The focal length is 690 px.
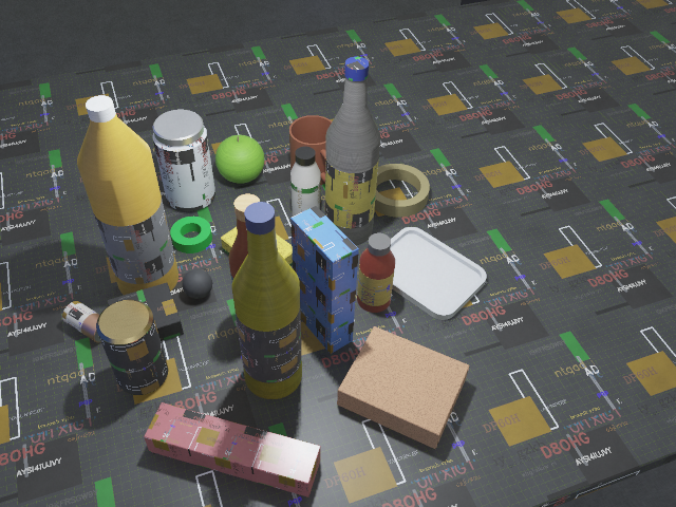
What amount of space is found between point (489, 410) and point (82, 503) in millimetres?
504

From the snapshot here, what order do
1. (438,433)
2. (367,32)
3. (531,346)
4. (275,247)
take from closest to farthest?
(275,247) → (438,433) → (531,346) → (367,32)

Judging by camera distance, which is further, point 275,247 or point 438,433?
point 438,433

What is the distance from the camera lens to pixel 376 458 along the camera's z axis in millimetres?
836

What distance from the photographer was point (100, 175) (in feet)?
2.668

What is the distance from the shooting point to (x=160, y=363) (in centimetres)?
86.8

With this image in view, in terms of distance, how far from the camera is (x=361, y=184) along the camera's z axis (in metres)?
0.976

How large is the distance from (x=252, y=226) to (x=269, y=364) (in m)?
0.215

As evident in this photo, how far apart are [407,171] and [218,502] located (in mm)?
612

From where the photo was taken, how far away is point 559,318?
98.5cm

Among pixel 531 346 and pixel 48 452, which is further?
pixel 531 346

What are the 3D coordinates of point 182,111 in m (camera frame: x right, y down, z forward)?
(-0.236, -0.215, 1.044)

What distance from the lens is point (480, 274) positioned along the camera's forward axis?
1029mm

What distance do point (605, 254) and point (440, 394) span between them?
40.0cm

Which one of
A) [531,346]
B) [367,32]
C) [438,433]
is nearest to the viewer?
[438,433]

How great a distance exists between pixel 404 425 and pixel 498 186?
49.9 cm

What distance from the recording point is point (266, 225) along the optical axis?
0.684 metres

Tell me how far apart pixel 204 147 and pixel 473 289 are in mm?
454

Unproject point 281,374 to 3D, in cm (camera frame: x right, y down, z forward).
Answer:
(-7.0, 14.9, 84.8)

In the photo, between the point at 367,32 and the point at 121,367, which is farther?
the point at 367,32

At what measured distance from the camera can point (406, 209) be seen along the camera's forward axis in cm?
110.4

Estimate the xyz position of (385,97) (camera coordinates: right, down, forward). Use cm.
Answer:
(9.1, -30.1, 133.2)

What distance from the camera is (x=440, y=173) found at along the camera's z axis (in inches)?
46.76
